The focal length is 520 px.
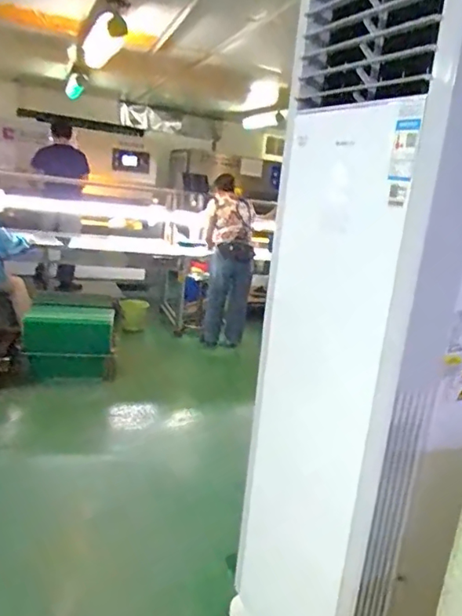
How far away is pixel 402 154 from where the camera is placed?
1.075 m

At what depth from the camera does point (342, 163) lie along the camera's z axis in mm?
1296

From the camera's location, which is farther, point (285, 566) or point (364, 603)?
point (285, 566)

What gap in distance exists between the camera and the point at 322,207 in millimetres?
1415

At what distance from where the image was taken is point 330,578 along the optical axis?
5.676 feet

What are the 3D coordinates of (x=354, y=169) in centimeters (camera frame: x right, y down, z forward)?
(30.5, -33.8, 127.0)

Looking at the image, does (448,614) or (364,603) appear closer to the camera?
(448,614)

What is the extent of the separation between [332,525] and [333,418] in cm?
38.3

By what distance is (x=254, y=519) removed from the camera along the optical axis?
1.867 m

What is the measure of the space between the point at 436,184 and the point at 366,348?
0.682 m

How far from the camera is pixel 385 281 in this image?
4.676 ft

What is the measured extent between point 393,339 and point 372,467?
0.289 metres

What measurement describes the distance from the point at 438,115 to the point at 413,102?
7.6 centimetres

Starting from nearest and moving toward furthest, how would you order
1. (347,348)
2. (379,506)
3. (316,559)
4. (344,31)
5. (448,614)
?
(448,614)
(379,506)
(344,31)
(347,348)
(316,559)

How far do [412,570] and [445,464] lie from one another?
320 mm

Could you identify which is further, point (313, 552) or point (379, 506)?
point (313, 552)

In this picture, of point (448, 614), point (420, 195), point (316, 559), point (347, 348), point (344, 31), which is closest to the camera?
point (448, 614)

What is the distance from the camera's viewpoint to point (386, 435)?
1.116 m

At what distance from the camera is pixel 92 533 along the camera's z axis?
219.4cm

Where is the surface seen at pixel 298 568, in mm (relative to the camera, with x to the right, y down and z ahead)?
(241, 918, 1790)

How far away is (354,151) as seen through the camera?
1249 mm

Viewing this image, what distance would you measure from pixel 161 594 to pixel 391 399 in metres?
1.349

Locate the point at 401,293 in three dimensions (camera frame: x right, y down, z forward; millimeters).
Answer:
(365, -29, 1086)
